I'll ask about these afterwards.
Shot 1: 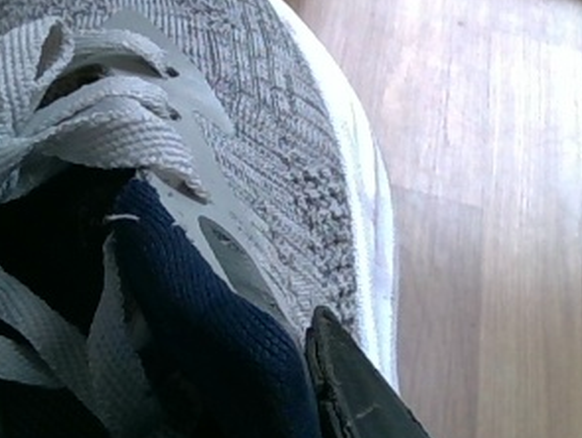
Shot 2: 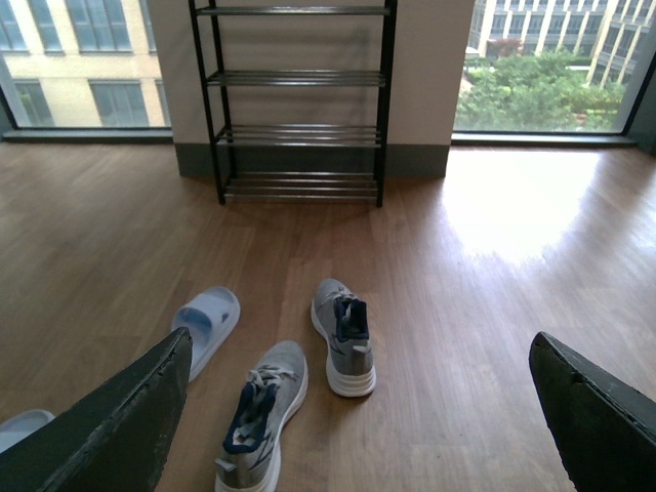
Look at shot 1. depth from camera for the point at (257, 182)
0.132 meters

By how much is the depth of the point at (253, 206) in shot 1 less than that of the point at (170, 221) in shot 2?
1.059 meters

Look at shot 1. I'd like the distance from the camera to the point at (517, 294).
0.758 meters

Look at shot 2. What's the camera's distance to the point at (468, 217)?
1.219 meters

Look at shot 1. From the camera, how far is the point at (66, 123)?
0.101 meters

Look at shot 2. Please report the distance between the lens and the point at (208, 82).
1.218 meters

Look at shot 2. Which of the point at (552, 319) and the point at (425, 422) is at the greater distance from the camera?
the point at (552, 319)

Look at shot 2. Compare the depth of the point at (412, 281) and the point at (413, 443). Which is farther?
the point at (412, 281)

